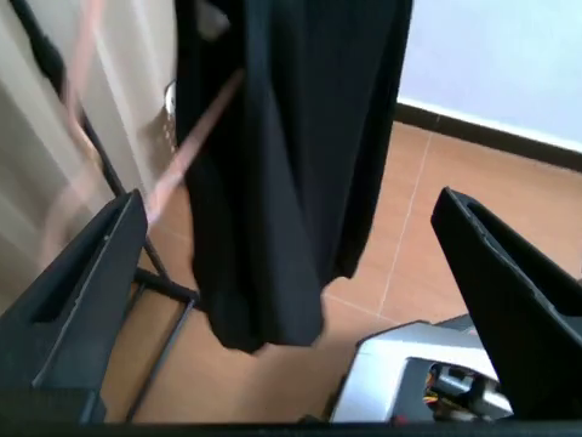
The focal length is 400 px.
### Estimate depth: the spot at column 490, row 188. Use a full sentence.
The distance between the lens and the spot at column 490, row 188 is 1393 millimeters.

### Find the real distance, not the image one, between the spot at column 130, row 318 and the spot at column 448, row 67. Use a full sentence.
The direct distance between the spot at column 130, row 318 and the spot at column 448, row 67 works out to 1279 millimeters.

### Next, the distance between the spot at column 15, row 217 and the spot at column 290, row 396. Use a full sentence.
Going straight from the spot at column 15, row 217 to the spot at column 290, row 396 covers 762 millimeters.

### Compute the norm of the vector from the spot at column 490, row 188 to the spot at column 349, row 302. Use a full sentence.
As the crow flies, the spot at column 490, row 188 to the spot at column 349, row 302 is 662 millimeters.

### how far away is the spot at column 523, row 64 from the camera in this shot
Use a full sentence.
In camera coordinates, the spot at column 523, row 64 has a depth of 1235 millimeters.

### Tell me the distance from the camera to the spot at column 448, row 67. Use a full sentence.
The image puts the spot at column 448, row 67 at a depth of 1326 millimeters.

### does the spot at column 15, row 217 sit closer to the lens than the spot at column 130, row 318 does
yes

